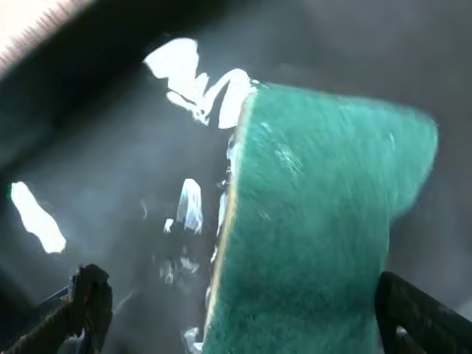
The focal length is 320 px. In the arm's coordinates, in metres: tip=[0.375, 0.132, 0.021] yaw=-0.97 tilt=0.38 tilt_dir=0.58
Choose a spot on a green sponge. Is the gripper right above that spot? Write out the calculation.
Green sponge: pixel (321, 216)
Going straight down, the gripper lands at: (240, 290)
Offset right in the picture ≈ 0.022 m
Offset up in the picture ≈ 0.024 m
Picture right, in the arm's axes = (cos(yaw), sin(yaw)) = (cos(-0.97), sin(-0.97)) = (0.565, -0.825)
Picture up, in the arm's axes = (-sin(yaw), cos(yaw)) = (0.825, 0.565)
Move = offset right * picture right + offset up * picture up = 0.022 * (0.565, -0.825) + 0.024 * (0.825, 0.565) = (0.032, -0.005) m
Goal = tip + move = (0.375, 0.132) + (0.032, -0.005) = (0.407, 0.127) m
Distance to move = sqrt(0.032^2 + (-0.005)^2) = 0.032 m
Lined up (within 0.02 m)? 0.032 >= 0.02, so no
